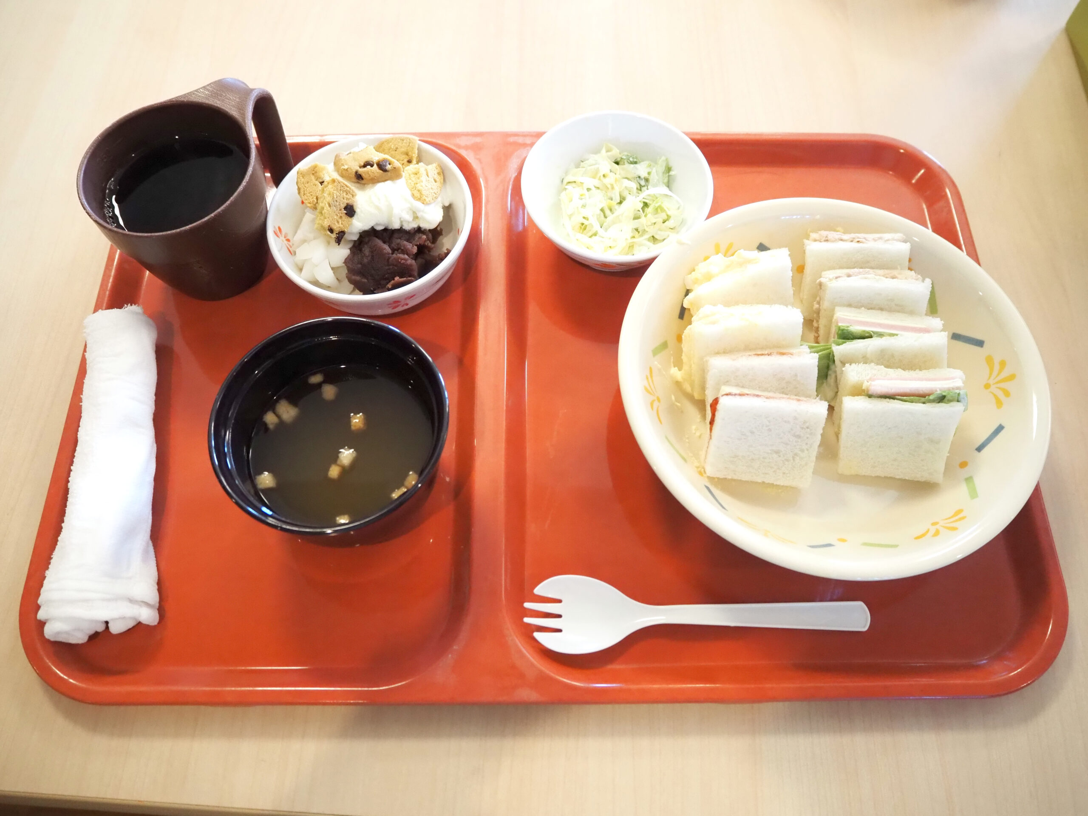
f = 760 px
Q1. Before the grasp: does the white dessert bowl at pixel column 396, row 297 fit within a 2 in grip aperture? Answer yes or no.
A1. no

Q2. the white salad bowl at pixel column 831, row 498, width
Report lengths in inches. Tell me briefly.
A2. 7.8 in wide.

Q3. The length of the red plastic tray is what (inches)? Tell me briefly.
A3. It comes to about 18.7 in.

